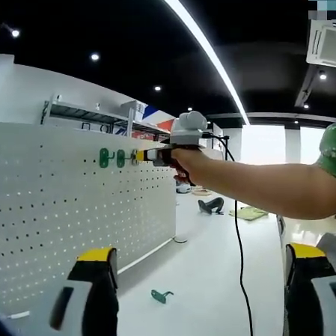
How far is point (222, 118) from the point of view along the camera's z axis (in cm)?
564.0

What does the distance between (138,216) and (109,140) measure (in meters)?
0.23

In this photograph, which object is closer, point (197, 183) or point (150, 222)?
point (197, 183)

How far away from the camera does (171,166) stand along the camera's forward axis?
1.192 feet

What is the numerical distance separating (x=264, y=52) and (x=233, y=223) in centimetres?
281.7

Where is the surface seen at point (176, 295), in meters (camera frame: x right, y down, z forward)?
(0.002, 0.298, 0.282)

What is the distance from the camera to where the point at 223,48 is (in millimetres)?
1991

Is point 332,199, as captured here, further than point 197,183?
No

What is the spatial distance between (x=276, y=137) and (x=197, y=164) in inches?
232.16

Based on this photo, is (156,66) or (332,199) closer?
(332,199)

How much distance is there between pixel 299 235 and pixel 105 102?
4447mm

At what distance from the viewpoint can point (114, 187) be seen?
0.38 m

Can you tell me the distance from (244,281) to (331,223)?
3589 mm

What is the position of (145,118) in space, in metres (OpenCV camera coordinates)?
(-0.629, -1.259, 3.919)

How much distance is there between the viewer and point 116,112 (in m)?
3.14

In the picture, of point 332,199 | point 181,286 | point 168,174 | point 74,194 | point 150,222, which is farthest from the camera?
point 168,174

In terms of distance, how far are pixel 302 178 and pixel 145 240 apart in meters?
0.46

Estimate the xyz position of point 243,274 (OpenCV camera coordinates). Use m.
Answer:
(0.196, 0.302, 0.329)

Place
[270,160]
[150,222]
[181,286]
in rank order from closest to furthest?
1. [181,286]
2. [150,222]
3. [270,160]

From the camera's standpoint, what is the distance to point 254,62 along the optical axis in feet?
7.08

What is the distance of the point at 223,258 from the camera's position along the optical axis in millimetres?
435

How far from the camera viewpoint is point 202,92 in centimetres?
382.3

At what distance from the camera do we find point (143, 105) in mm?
3114
